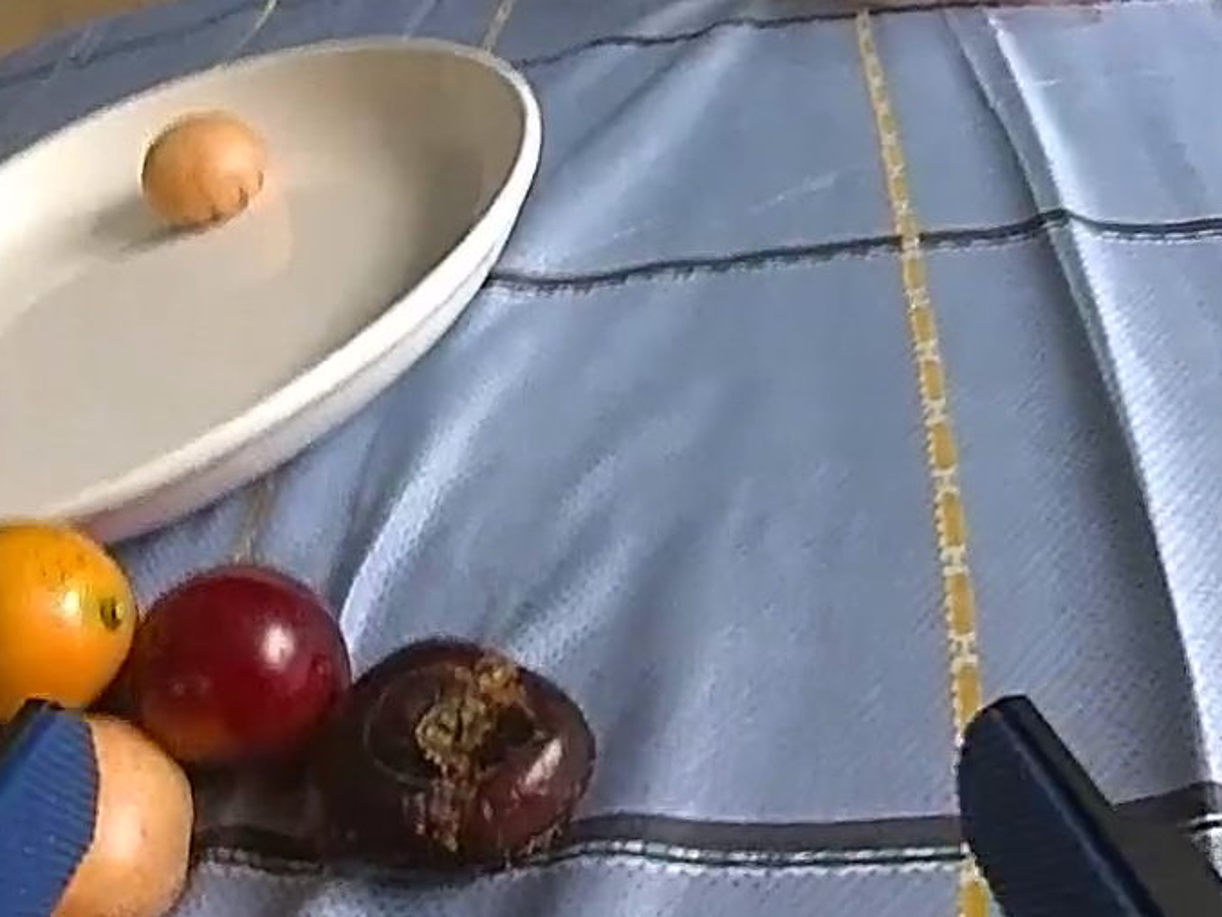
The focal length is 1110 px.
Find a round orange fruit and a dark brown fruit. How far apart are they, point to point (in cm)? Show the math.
Round orange fruit: at (35, 609), depth: about 17.3 cm
Dark brown fruit: at (455, 755), depth: about 16.9 cm
Offset in the image plane: about 7.5 cm
Depth offset = 17.3 - 16.9 = 0.4 cm
Distance = sqrt(offset in the image plane^2 + depth offset^2) = sqrt(7.5^2 + 0.4^2) = 7.5 cm
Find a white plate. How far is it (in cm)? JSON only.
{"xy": [145, 365], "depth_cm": 30.7}
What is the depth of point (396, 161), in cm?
35.9
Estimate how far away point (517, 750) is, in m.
0.17
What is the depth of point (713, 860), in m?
0.16
